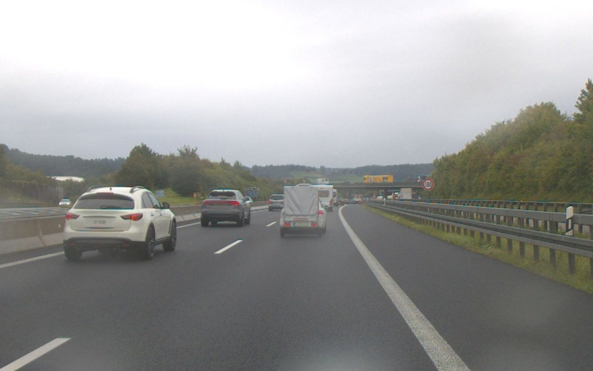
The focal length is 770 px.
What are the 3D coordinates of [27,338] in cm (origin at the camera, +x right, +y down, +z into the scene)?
(-283, 154, 828)

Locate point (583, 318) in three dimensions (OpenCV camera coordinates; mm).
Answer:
(3627, 1607, 9630)

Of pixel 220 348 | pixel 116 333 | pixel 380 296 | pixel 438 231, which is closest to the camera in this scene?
pixel 220 348

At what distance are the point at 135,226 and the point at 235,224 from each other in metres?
19.3

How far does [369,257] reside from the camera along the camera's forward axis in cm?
1887

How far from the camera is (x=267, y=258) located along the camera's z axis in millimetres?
18848

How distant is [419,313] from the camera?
33.2 ft

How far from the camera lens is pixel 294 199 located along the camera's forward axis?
1085 inches

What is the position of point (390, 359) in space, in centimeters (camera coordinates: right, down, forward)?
(89, 157, 729)

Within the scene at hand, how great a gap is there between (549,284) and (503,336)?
5.30 m

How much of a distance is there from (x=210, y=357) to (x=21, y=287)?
254 inches

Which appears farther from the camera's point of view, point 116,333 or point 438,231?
point 438,231

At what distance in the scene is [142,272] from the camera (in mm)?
15218

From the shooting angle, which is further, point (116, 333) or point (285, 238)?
point (285, 238)

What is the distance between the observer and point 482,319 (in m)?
9.56

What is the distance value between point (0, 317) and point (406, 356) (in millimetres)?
5257

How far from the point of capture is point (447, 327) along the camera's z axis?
8982 mm

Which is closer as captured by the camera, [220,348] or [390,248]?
[220,348]

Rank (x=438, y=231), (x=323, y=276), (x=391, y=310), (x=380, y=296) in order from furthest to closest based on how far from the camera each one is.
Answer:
(x=438, y=231) → (x=323, y=276) → (x=380, y=296) → (x=391, y=310)

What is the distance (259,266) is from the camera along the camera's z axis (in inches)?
661

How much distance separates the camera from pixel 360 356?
7.40m

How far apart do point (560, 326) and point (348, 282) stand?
4946 millimetres

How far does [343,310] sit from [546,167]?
72.3m
